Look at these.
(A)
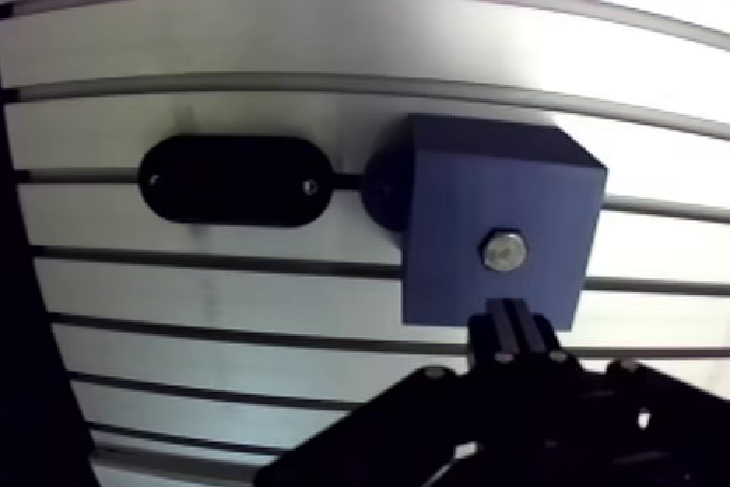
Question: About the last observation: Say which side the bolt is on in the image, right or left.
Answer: right

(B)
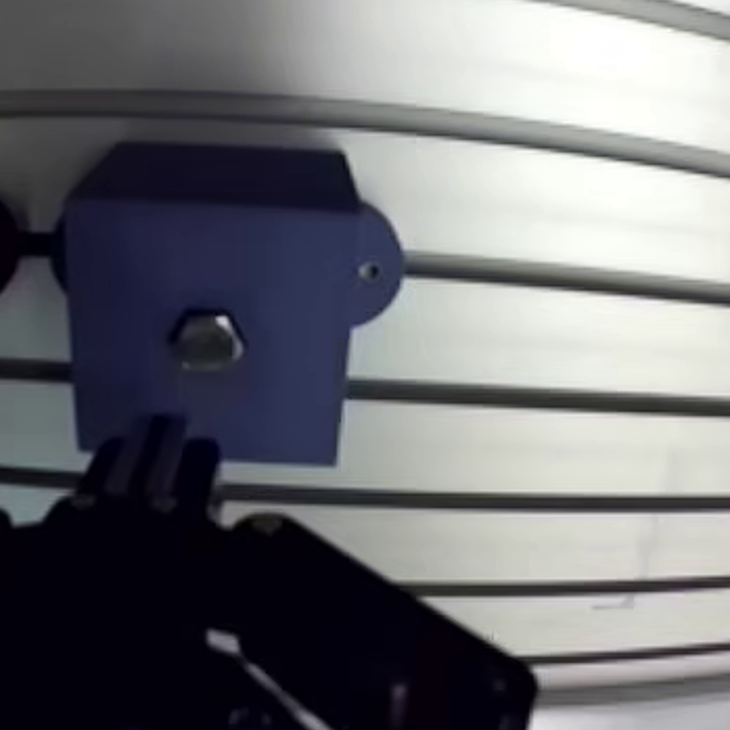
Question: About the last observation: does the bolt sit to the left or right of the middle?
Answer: left

